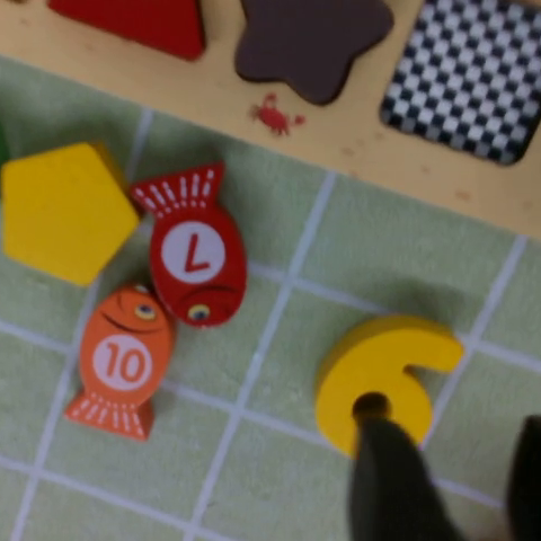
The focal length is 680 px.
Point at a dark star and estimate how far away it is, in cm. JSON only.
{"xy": [302, 44], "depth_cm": 15.7}
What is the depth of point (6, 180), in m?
0.170
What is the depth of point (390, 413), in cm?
16.9
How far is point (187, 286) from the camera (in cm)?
16.8
